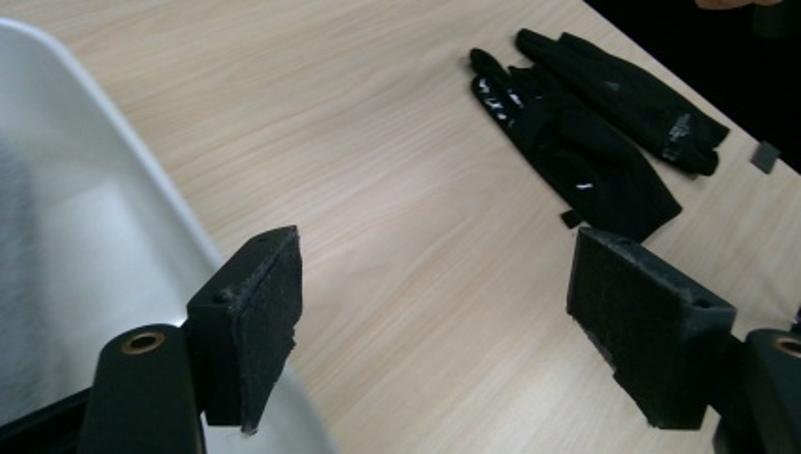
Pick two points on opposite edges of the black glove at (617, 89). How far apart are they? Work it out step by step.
Real size ≈ 19.5 cm
Endpoints: (544, 36), (717, 161)
Size in pixels = √((717 − 544)² + (161 − 36)²) = 213 px
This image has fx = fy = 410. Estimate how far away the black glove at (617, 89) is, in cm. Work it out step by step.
Distance = focal length × real size ÷ size in pixels = 410 × 19.5 ÷ 213 = 37.5 cm
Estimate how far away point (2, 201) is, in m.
0.220
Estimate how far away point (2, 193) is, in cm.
21.9
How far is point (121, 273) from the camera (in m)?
0.222
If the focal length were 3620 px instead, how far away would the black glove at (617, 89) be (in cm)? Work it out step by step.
Distance = focal length × real size ÷ size in pixels = 3620 × 19.5 ÷ 213 = 331.4 cm
